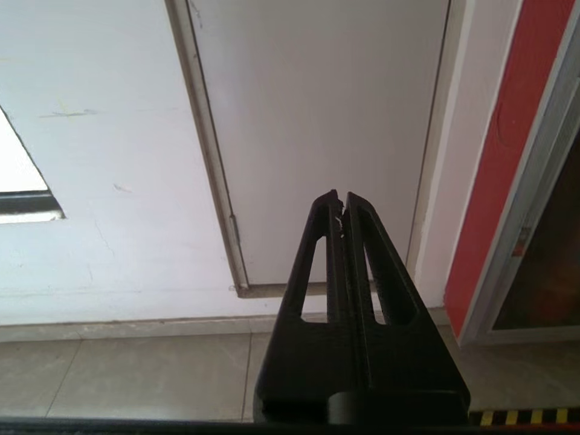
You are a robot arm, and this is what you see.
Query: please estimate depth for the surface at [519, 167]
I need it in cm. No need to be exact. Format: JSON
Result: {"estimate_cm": 71}
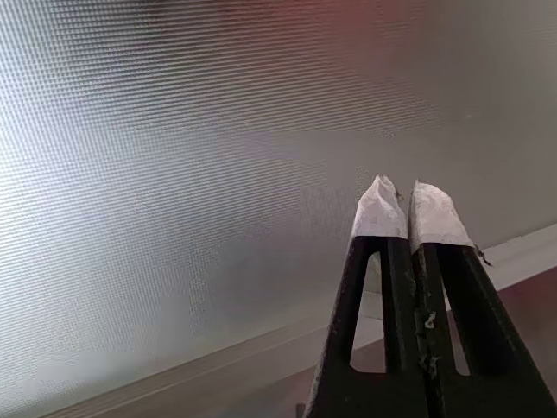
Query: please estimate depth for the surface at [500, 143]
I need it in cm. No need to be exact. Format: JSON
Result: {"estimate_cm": 20}
